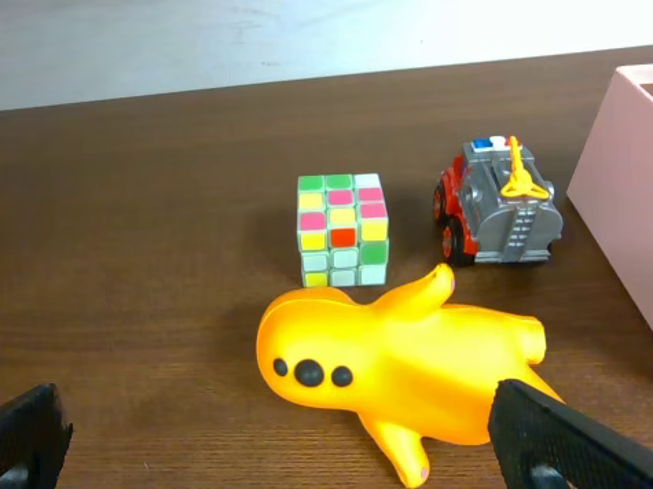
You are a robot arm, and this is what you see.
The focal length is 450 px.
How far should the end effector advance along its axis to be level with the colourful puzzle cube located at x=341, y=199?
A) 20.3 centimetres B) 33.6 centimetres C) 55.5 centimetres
A) 20.3 centimetres
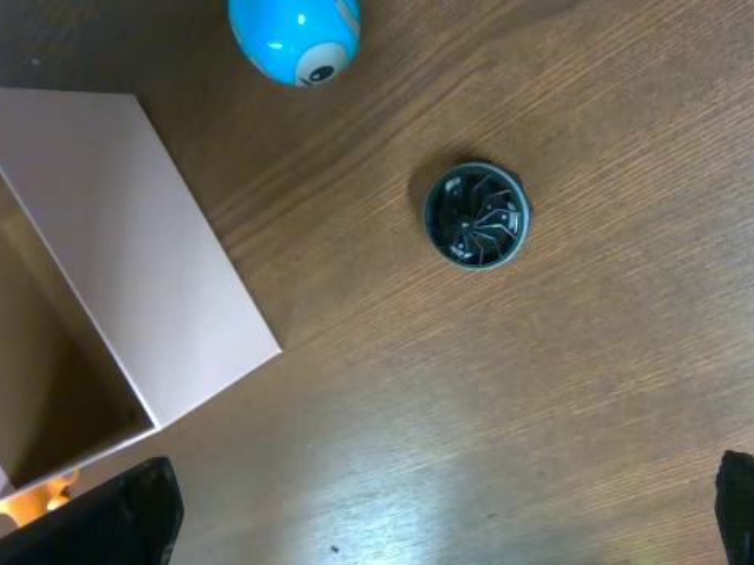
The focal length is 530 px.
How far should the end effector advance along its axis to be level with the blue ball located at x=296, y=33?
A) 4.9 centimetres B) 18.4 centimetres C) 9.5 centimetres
B) 18.4 centimetres
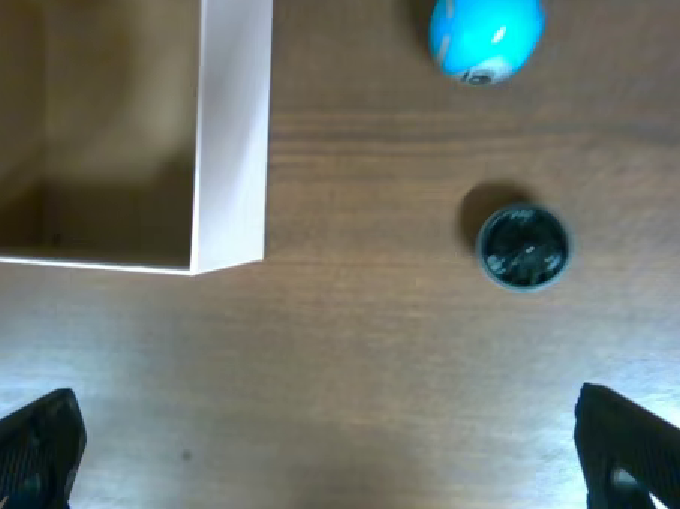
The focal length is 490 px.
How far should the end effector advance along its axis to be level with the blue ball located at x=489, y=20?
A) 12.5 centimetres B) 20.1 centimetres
B) 20.1 centimetres
